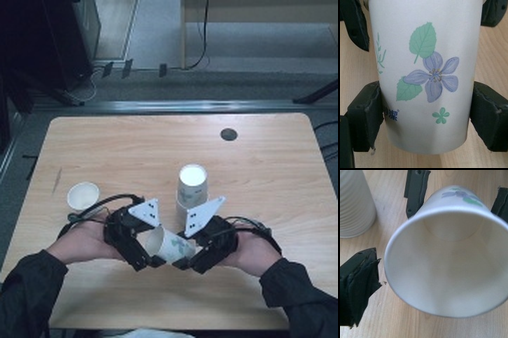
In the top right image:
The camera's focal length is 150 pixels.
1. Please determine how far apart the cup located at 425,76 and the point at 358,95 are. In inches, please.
1.4
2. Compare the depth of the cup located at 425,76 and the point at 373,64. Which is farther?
point at 373,64
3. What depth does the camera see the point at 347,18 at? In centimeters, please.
8.2
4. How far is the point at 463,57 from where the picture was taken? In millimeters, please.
69
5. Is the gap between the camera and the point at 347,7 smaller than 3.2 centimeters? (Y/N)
N.
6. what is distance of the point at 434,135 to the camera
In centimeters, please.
7.7
